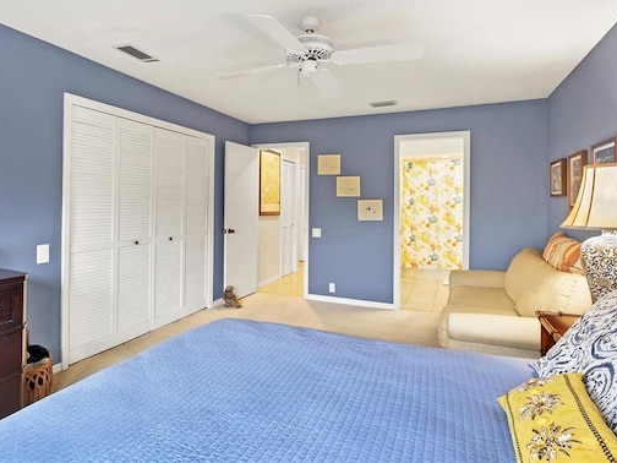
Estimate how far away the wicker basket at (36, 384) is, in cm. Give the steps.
Opposite edges: (50, 358), (23, 405)
Physical size ~ 33.1 cm
Size in the image = sqrt((50 - 23)**2 + (405 - 358)**2) = 54 px
Focal length ~ 390 px
Depth = focal length * physical size / size in the image = 390 * 33.1 / 54 = 239.1 cm
